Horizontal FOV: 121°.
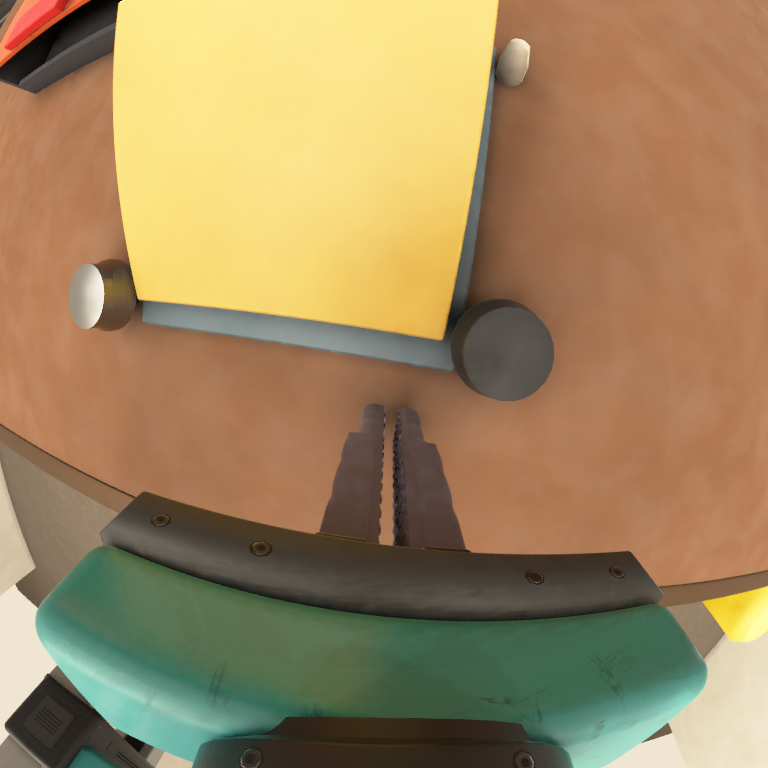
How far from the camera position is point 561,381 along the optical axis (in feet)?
0.673

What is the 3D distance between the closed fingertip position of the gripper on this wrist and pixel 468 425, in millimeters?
50

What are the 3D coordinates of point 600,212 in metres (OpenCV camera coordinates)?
(0.134, -0.106, 0.179)

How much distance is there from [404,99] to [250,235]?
0.325 feet

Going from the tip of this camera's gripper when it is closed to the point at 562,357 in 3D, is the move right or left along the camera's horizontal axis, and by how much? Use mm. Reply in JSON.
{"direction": "right", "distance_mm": 106}

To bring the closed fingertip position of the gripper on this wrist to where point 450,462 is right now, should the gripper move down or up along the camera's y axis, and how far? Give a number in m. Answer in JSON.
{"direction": "down", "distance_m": 0.026}

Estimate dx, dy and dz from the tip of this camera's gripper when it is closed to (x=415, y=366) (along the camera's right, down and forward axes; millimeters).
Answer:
(16, -34, 7)

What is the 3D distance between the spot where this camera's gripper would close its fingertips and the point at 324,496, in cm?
7.7

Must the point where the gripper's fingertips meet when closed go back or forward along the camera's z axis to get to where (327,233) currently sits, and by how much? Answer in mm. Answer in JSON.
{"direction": "back", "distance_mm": 47}

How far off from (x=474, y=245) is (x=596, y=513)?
0.203m

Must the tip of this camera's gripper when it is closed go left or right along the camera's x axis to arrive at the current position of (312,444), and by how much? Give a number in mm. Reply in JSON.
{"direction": "left", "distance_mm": 50}

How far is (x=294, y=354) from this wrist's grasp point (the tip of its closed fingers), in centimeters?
7.3

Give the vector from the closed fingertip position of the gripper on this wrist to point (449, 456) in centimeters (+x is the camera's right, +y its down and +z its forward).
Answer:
(3.8, 2.2, 1.7)

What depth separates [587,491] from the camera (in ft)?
0.717

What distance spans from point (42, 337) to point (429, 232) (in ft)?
1.228

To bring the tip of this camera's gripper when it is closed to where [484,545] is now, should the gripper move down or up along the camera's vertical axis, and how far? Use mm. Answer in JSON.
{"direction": "down", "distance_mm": 92}

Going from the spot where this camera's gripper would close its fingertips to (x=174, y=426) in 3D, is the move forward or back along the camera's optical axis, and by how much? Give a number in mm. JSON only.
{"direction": "forward", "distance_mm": 37}

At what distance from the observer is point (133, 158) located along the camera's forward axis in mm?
141

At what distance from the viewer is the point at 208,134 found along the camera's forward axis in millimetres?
133

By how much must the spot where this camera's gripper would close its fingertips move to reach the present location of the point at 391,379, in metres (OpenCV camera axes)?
(0.002, -0.027, 0.010)
